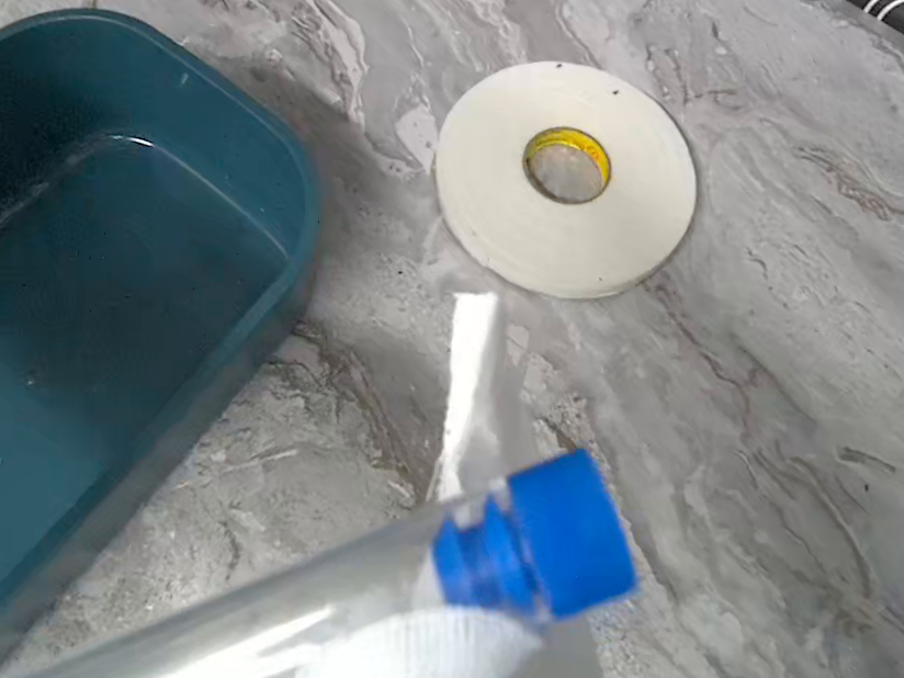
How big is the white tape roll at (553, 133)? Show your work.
Actual size ≈ 12.1 cm
Opposite edges: (437, 180), (695, 180)
Size in the image = 695 - 437 = 258 px
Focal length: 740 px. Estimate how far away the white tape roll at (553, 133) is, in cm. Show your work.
Depth = focal length · actual size / size in the image = 740 · 12.1 / 258 = 34.7 cm
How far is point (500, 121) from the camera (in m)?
0.358
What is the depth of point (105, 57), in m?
0.313
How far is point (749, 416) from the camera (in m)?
0.307
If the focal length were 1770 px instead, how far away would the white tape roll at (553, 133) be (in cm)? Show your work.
Depth = focal length · actual size / size in the image = 1770 · 12.1 / 258 = 83.0 cm
